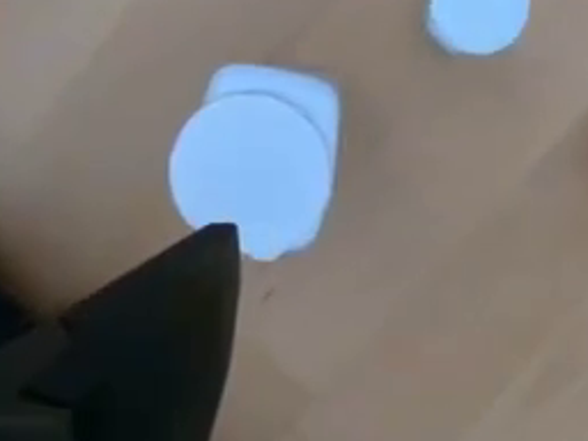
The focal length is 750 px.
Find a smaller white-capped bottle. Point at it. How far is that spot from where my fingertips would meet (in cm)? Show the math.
Where the fingertips would meet: pixel (422, 260), depth ≈ 11.0 cm
Smaller white-capped bottle: pixel (483, 5), depth ≈ 19.7 cm
Ahead = object depth − fingertip depth = 19.7 − 11.0 = 8.7 cm
Right of the fingertips ≈ 2.4 cm
Down from the fingertips ≈ -5.2 cm
Total distance = √(ahead² + right² + down²) = √(8.7² + 2.4² + (-5.2)²) = 10.4 cm
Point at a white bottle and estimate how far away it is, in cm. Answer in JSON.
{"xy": [258, 159], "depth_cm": 17.9}
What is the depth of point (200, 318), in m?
0.09
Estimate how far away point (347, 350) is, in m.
0.28
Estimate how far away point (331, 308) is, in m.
0.27
